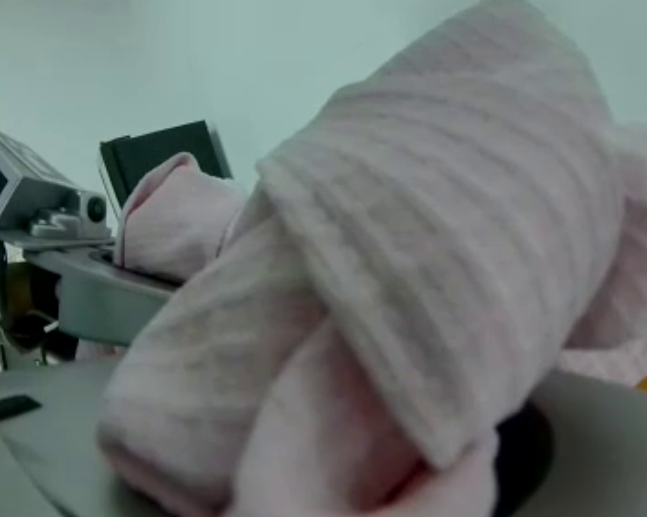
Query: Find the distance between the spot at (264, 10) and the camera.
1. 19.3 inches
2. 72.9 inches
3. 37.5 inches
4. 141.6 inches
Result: 1
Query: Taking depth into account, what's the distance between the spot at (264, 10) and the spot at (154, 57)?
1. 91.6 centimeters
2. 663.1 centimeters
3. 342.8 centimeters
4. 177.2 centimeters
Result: 1
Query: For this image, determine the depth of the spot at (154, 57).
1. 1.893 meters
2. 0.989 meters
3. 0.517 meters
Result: 2
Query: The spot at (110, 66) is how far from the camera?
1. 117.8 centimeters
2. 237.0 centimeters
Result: 1
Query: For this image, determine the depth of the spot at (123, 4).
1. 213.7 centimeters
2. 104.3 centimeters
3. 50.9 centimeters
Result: 2
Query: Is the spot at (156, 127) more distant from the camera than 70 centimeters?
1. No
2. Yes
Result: 2
